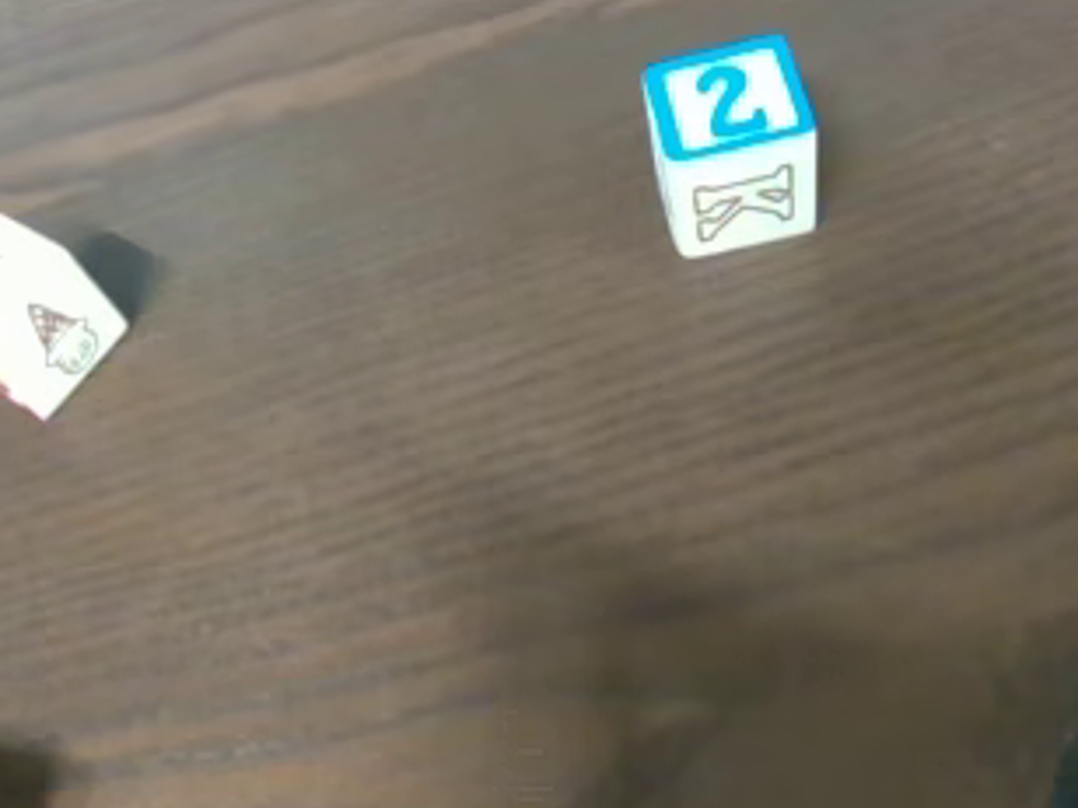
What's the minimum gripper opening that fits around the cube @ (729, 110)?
It's about 3.1 centimetres across.

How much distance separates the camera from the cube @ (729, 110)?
I'd say 22.2 centimetres.

